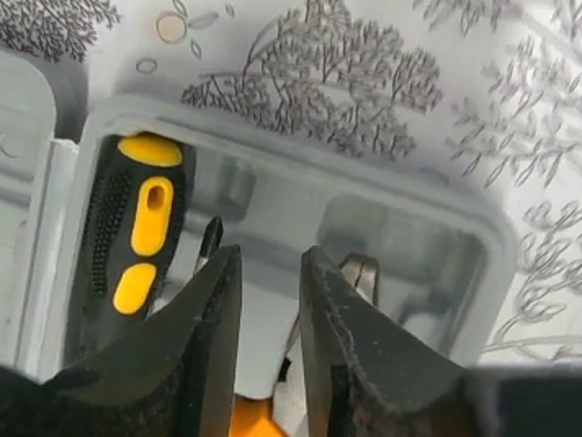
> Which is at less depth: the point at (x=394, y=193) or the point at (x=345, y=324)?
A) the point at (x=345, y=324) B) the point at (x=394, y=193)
A
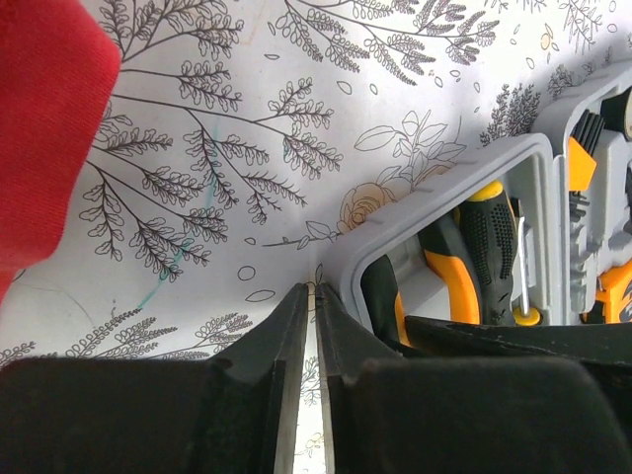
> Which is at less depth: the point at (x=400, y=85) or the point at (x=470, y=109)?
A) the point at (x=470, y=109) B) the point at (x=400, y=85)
B
